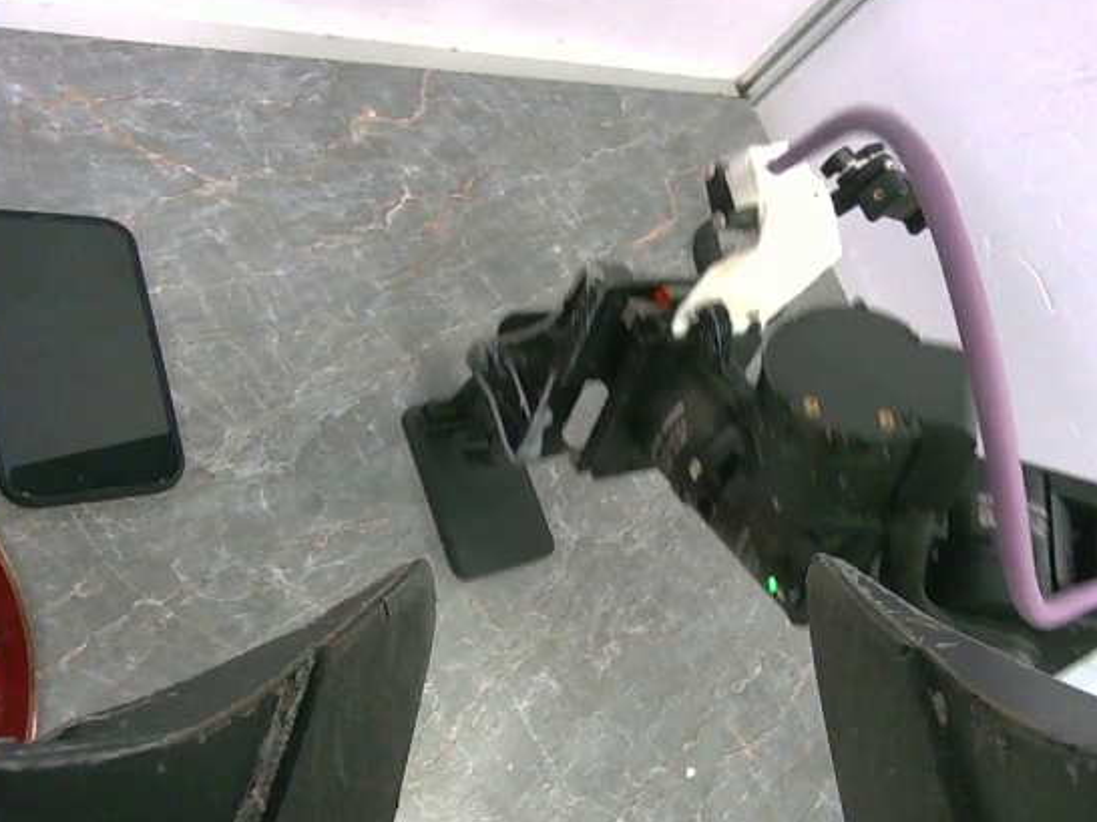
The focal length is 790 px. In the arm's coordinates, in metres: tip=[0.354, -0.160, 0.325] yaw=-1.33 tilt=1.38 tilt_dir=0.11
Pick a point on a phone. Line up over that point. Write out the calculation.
Phone: at (75, 390)
Spot straight below the gripper: (264, 745)
Offset right in the image ≈ -0.119 m
Offset up in the image ≈ 0.152 m
Image right, in the arm's axes = (cos(yaw), sin(yaw)) = (cos(-1.33), sin(-1.33)) = (0.238, -0.971)
Image up, in the arm's axes = (-sin(yaw), cos(yaw)) = (0.971, 0.238)
Move = offset right × image right + offset up × image up = -0.119 × (0.238, -0.971) + 0.152 × (0.971, 0.238) = (0.119, 0.152) m
New position = tip + move = (0.354, -0.160) + (0.119, 0.152) = (0.473, -0.008) m
Distance to move = √(0.119² + 0.152²) = 0.193 m
Already lined up (within 0.02 m)? 0.193 ≥ 0.02, so no
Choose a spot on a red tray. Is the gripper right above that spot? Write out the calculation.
Red tray: at (7, 682)
Spot straight below the gripper: (264, 745)
Offset right in the image ≈ -0.108 m
Offset up in the image ≈ 0.015 m
Image right, in the arm's axes = (cos(yaw), sin(yaw)) = (cos(-1.33), sin(-1.33)) = (0.238, -0.971)
Image up, in the arm's axes = (-sin(yaw), cos(yaw)) = (0.971, 0.238)
Move = offset right × image right + offset up × image up = -0.108 × (0.238, -0.971) + 0.015 × (0.971, 0.238) = (-0.011, 0.108) m
New position = tip + move = (0.354, -0.160) + (-0.011, 0.108) = (0.343, -0.052) m
Distance to move = √((-0.011)² + 0.108²) = 0.109 m
Lined up (within 0.02 m)? 0.109 ≥ 0.02, so no
